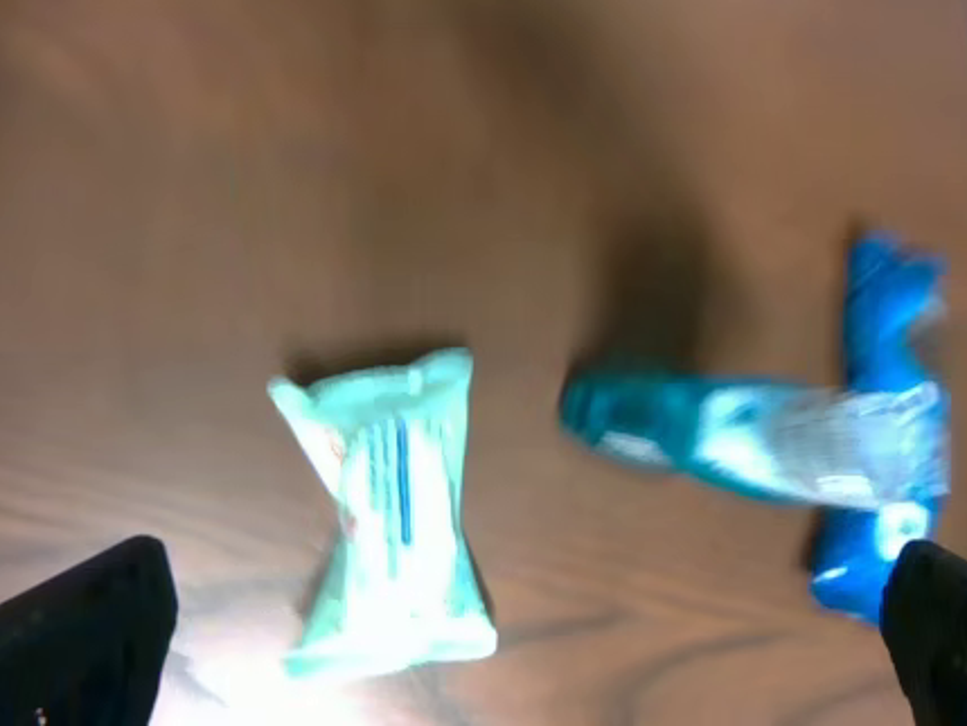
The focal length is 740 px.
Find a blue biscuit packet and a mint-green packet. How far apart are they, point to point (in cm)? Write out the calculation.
Blue biscuit packet: at (891, 300), depth ≈ 36.3 cm
Mint-green packet: at (379, 418), depth ≈ 28.9 cm
Offset across the image ≈ 24.5 cm
Depth offset = 36.3 - 28.9 = 7.4 cm
Straight-line distance = sqrt(offset across the image^2 + depth offset^2) = sqrt(24.5^2 + 7.4^2) = 25.6 cm
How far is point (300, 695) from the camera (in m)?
0.307
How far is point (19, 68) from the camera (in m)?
0.298
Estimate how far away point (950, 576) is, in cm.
8.2
